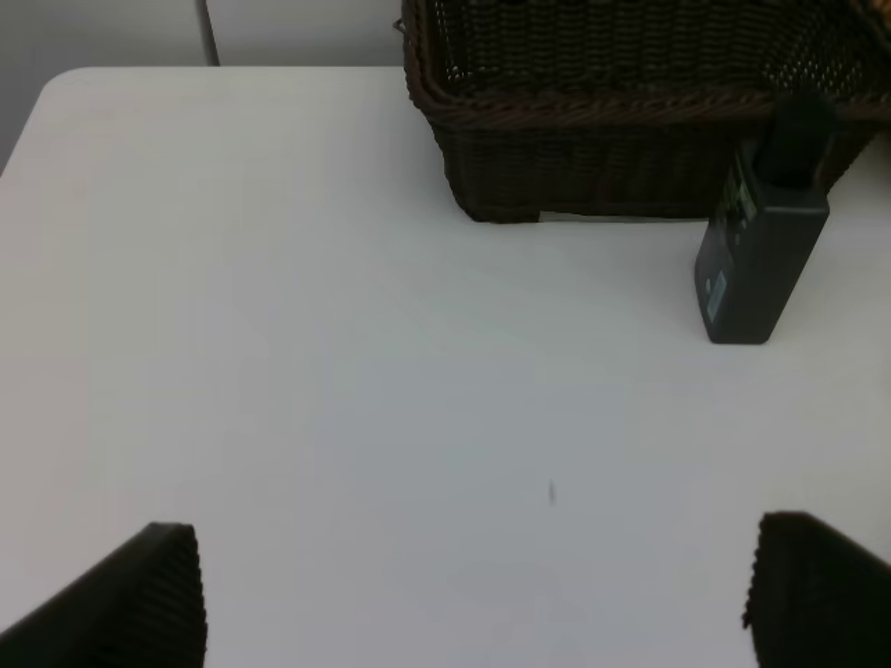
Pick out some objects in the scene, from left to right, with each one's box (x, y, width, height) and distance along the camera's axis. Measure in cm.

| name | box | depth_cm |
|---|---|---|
| brown wicker basket | [402, 0, 489, 223] | 45.6 |
| black bottle | [695, 93, 143, 252] | 40.2 |

